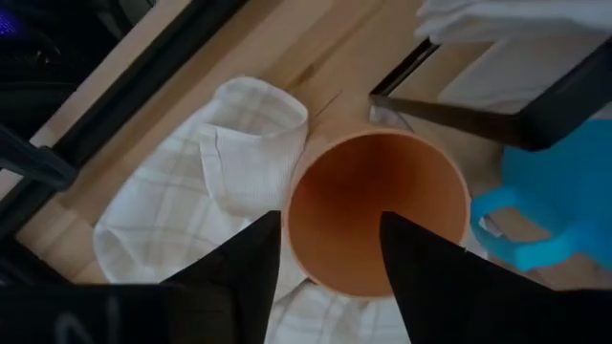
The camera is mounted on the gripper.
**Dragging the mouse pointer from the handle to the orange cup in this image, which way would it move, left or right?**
left

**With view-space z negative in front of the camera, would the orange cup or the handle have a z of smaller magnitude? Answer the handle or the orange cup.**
the handle

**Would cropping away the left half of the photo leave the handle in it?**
yes

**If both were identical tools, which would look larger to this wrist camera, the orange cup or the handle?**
the handle

